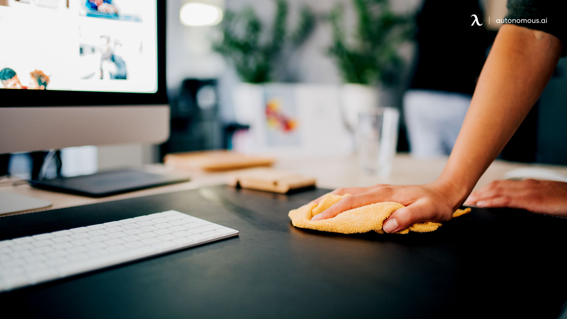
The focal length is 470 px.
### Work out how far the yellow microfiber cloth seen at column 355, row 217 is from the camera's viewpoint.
21.6 in, roughly.

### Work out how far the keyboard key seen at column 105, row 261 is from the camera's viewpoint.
17.5 in, roughly.

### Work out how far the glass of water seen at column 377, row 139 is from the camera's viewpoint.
36.9 in, roughly.

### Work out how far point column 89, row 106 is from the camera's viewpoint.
27.8 in, roughly.

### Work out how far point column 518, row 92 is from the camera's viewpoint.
25.1 in, roughly.

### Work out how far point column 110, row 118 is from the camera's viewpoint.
28.9 in, roughly.

